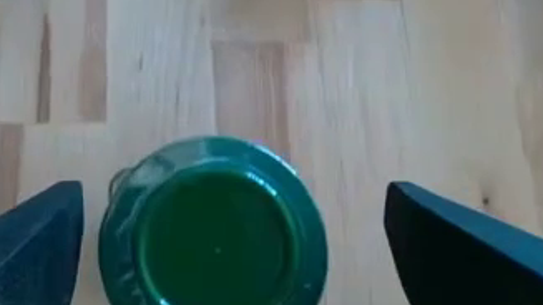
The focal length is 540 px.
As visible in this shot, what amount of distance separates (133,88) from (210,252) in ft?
0.42

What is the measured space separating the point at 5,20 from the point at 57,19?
0.02 m

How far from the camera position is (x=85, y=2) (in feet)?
0.70

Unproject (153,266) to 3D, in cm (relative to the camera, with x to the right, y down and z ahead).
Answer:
(-2.2, 2.1, 9.8)

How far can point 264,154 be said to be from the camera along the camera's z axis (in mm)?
111

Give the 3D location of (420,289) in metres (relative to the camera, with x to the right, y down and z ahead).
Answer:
(0.025, 0.023, 0.099)

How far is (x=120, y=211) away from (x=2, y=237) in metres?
0.03

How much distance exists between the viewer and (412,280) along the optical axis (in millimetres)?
102

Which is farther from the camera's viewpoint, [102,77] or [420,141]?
[420,141]

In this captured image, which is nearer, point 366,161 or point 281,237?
point 281,237

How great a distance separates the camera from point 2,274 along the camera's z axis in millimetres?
66

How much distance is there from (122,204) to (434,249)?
0.182 ft

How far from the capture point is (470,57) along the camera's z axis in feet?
0.82

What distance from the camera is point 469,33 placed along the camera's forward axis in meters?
0.25

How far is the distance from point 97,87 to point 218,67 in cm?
5.1

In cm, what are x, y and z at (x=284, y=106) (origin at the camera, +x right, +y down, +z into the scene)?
(0.5, -1.9, 22.6)

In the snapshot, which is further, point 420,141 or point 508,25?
point 508,25

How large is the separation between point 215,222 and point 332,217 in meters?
0.12

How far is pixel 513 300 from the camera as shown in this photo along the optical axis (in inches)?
3.07

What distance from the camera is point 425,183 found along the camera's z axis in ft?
0.77

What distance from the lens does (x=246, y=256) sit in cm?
10.3

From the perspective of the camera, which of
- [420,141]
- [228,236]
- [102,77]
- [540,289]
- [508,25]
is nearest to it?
[540,289]

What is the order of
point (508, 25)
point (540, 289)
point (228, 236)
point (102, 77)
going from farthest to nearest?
point (508, 25), point (102, 77), point (228, 236), point (540, 289)
